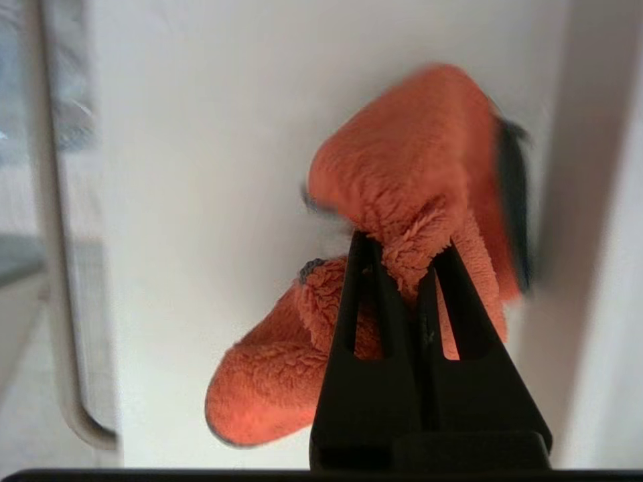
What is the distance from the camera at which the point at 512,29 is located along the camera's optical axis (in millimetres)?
189

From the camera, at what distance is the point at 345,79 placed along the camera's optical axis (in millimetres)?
201

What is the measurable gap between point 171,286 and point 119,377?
6.2cm

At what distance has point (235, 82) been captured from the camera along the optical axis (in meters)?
0.207

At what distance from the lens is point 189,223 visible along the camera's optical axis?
0.741 feet

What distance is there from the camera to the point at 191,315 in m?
0.237

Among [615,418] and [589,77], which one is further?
[615,418]

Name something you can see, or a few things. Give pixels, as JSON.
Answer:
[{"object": "towel", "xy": [400, 195]}]

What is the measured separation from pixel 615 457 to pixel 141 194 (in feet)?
1.063

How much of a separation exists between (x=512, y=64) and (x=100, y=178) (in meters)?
0.204

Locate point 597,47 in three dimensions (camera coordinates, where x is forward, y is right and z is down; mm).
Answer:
(182, 122, -86)

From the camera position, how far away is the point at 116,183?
224 mm

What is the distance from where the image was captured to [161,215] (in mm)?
226

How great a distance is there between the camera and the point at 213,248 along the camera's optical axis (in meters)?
0.227

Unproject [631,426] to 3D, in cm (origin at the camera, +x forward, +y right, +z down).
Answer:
(25.4, 19.6, 11.7)

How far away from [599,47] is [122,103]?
0.221 metres
